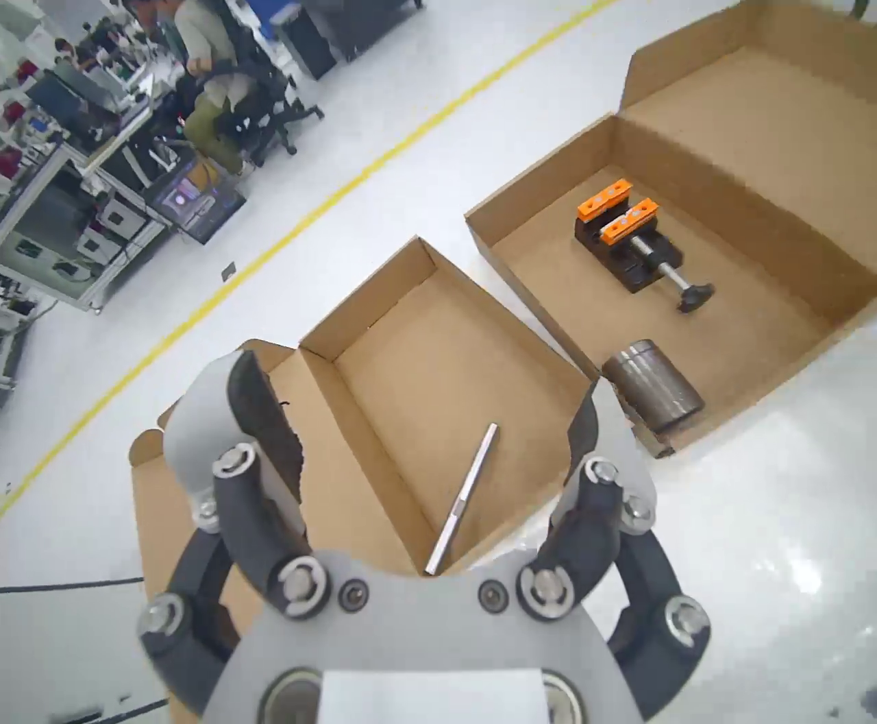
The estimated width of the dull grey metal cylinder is 48 mm.
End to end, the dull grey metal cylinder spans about 72 mm.
